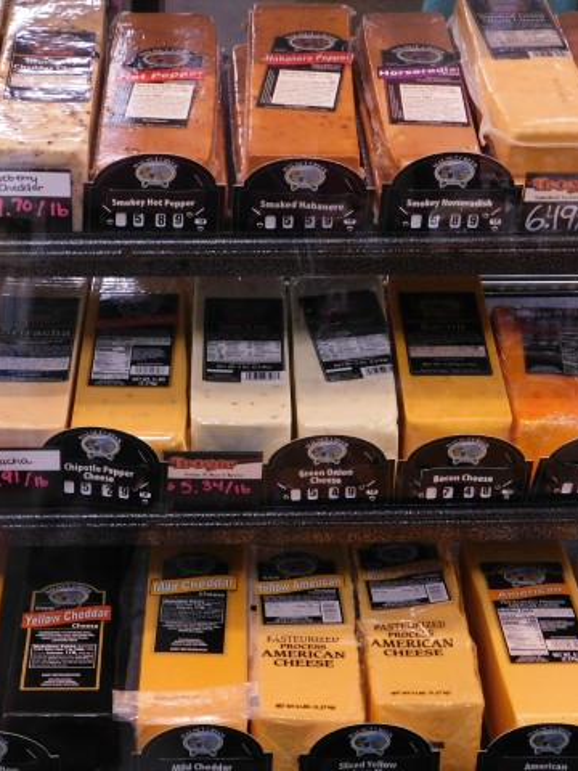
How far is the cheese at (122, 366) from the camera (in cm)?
171.2
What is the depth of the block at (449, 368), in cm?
172.0
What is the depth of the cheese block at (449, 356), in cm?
172.0
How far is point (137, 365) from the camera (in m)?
1.666
